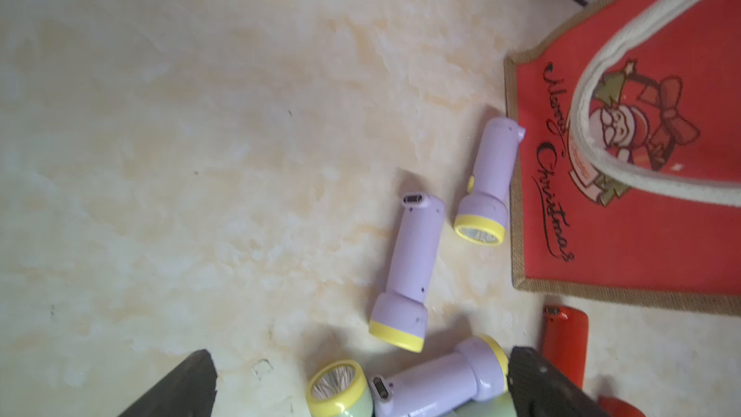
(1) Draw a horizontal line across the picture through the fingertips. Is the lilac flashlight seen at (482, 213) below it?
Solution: no
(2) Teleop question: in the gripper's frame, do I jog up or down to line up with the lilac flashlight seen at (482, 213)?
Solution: down
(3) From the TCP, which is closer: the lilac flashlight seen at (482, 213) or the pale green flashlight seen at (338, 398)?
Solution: pale green flashlight
